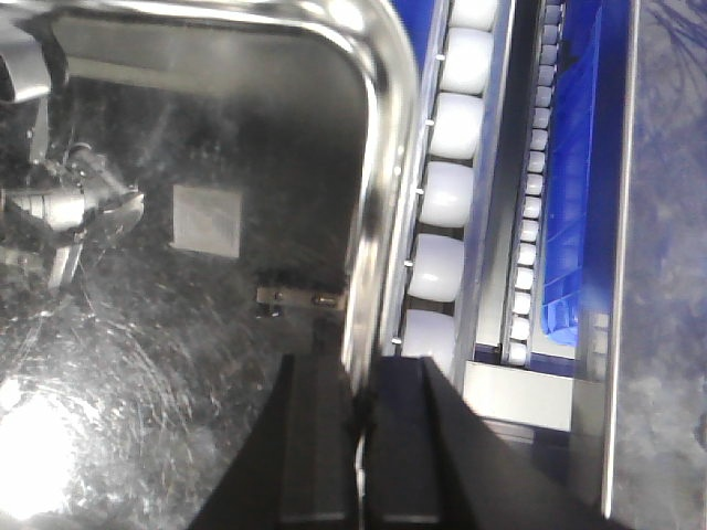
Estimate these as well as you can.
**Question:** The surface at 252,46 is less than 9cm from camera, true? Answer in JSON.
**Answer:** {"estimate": false}

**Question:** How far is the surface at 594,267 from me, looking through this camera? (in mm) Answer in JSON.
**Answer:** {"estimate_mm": 234}

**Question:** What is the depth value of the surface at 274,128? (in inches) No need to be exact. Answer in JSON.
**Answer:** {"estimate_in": 7}

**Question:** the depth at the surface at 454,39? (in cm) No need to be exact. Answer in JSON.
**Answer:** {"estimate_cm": 29}

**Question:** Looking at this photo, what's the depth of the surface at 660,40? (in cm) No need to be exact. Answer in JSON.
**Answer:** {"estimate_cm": 24}

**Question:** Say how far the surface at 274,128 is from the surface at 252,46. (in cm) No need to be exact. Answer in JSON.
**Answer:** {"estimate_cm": 3}

